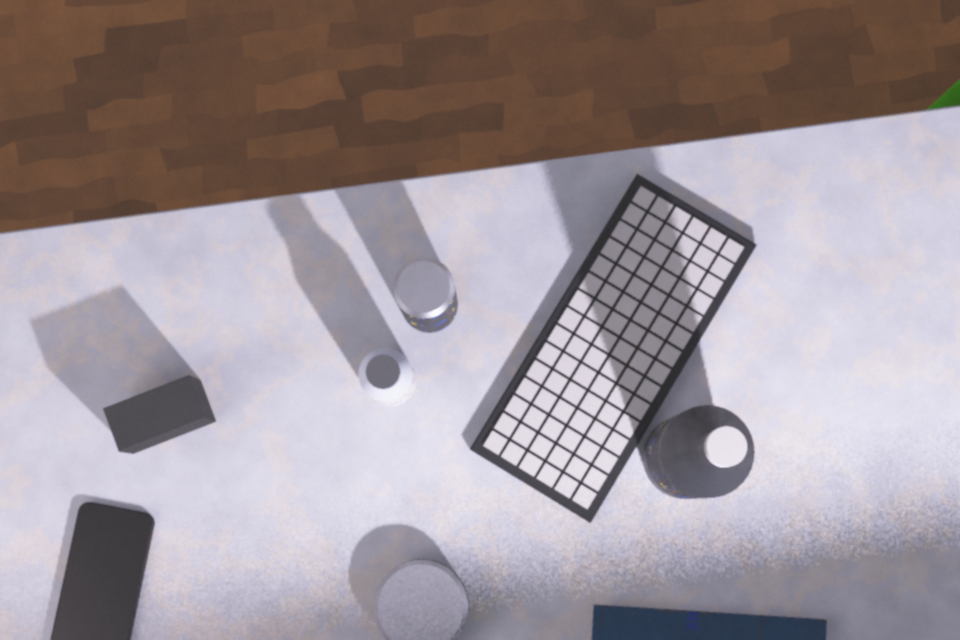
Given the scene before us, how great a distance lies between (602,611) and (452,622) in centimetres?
13.8

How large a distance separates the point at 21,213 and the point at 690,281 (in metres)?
1.292

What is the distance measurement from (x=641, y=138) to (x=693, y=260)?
972 mm

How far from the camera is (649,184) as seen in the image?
5.254 feet

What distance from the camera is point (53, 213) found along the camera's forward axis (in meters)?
2.535

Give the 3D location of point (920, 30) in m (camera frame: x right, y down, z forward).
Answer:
(0.654, -0.430, 2.552)

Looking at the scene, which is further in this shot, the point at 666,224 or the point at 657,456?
the point at 666,224

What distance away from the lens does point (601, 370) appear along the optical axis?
158.3 centimetres

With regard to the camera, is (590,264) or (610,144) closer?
(590,264)

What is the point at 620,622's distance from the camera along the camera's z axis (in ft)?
5.125

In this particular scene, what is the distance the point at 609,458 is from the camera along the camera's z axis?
1572mm

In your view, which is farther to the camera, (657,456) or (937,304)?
(937,304)

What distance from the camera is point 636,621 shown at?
156.2 centimetres

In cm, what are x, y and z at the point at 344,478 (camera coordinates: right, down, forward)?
(-12.5, 14.7, 158.9)

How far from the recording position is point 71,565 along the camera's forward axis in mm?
1574

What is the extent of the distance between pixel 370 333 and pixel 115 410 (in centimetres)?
24.3

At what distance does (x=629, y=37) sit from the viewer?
2.555m
